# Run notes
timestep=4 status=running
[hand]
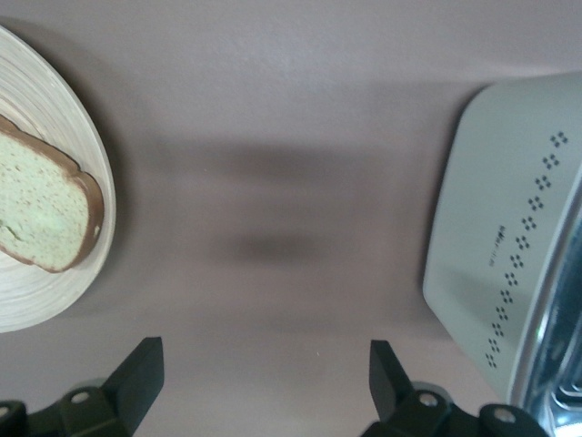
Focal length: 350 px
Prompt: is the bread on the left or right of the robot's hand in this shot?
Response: left

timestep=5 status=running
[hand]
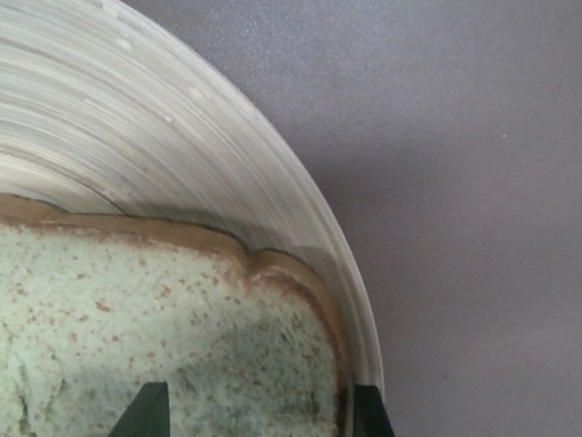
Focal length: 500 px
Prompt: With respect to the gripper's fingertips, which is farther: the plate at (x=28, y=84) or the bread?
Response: plate

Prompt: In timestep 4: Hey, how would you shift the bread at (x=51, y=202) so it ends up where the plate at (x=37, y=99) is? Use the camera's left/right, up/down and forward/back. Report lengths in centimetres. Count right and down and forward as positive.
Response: 0, -9, -1

